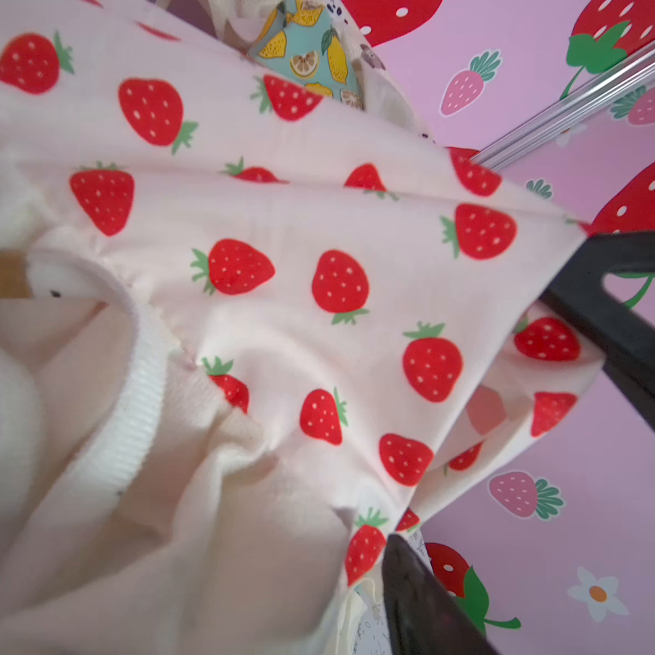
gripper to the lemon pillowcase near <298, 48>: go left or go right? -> Right.
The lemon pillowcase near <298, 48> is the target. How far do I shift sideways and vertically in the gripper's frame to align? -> Right: 12 mm / up: 135 mm.
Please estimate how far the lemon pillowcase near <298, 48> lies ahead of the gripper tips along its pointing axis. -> 213 mm.
